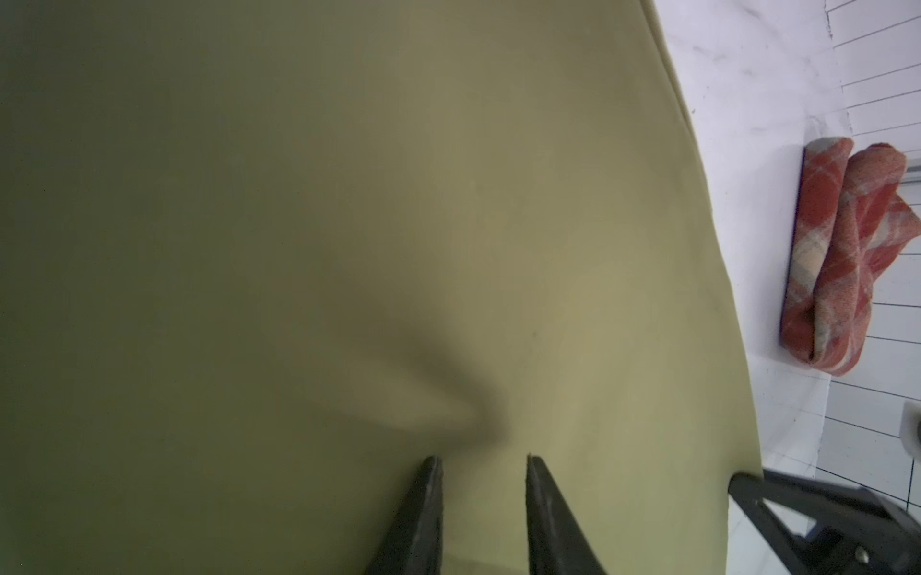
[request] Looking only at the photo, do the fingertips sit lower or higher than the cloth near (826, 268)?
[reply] lower
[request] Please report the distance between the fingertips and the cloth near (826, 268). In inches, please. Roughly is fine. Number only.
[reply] 16
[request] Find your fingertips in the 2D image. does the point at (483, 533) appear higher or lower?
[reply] lower
